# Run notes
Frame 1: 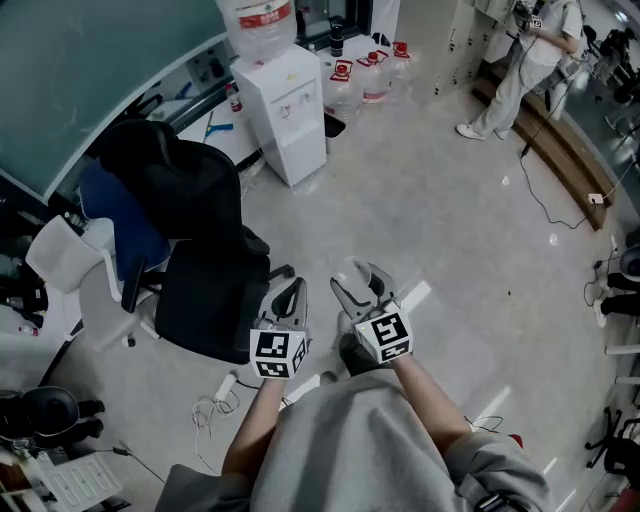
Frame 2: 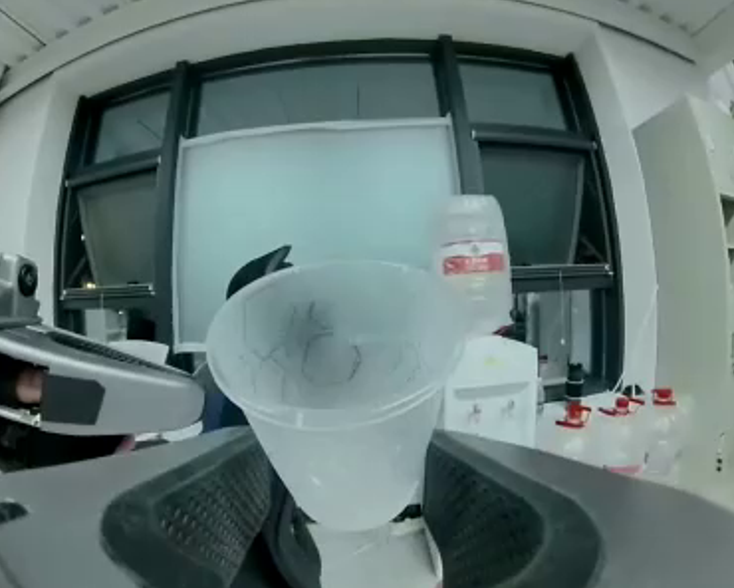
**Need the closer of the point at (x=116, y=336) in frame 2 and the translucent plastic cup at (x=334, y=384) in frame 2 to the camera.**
the translucent plastic cup at (x=334, y=384) in frame 2

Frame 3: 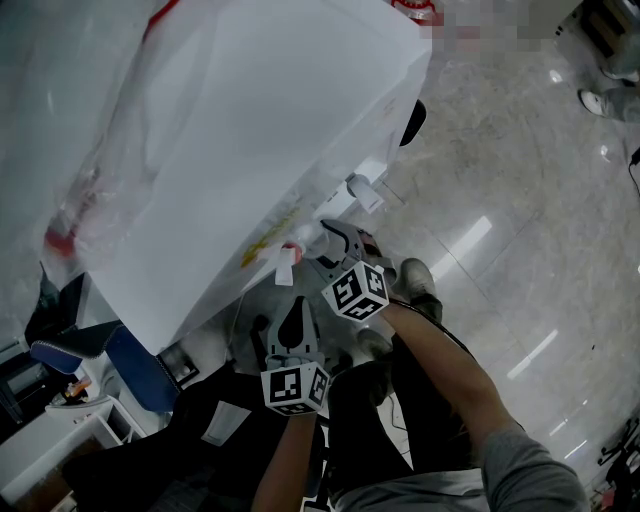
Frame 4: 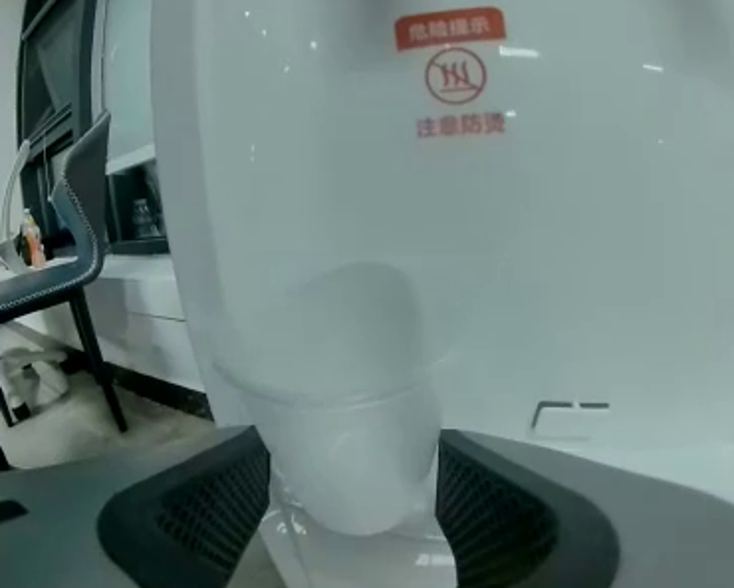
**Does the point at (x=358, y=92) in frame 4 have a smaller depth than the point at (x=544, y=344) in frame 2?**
yes

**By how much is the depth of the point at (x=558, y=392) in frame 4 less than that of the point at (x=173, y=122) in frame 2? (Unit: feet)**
4ft

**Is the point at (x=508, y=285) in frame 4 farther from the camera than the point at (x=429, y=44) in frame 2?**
no

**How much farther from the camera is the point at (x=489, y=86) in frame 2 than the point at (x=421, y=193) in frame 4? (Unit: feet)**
5ft

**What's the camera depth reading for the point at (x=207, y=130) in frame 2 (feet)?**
~5ft

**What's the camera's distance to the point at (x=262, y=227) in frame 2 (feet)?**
~5ft

